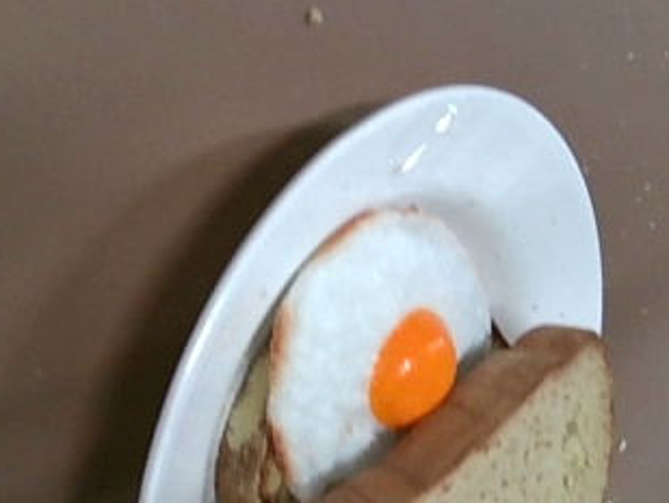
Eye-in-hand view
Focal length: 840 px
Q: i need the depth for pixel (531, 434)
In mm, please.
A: Pixel (531, 434) sits about 251 mm away.
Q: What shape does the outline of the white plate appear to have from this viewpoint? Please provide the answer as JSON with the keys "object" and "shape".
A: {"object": "white plate", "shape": "oval"}
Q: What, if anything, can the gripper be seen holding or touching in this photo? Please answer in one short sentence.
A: No gripper is visible in the photo, so it cannot be seen holding or touching anything.
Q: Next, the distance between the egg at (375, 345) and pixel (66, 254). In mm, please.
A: About 86 mm.
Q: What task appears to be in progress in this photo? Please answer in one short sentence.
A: An egg sandwich appears to be being assembled on a plate.
